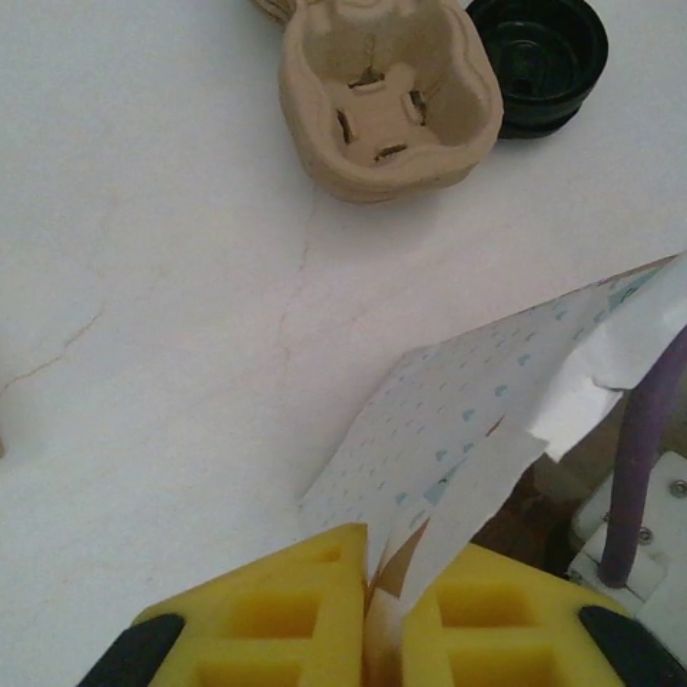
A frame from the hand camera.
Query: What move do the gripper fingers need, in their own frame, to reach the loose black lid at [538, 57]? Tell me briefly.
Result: It's 10.1 centimetres to the right, 8.1 centimetres up and 32.4 centimetres forward.
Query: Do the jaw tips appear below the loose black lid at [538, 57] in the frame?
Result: Yes.
